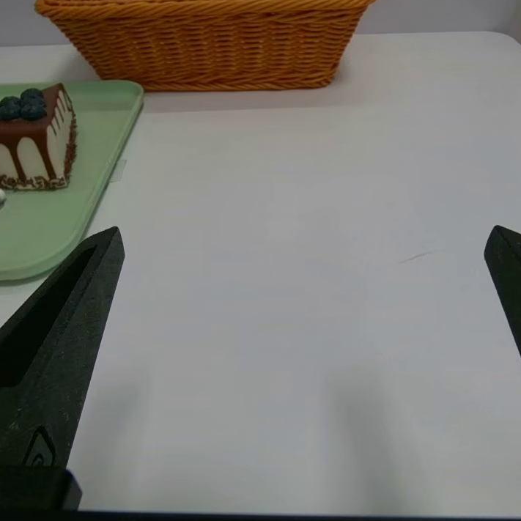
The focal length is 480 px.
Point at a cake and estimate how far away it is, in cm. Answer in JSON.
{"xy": [18, 137], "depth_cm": 30.7}
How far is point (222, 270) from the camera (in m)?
0.27
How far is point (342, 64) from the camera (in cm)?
49.5
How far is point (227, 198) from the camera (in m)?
0.32
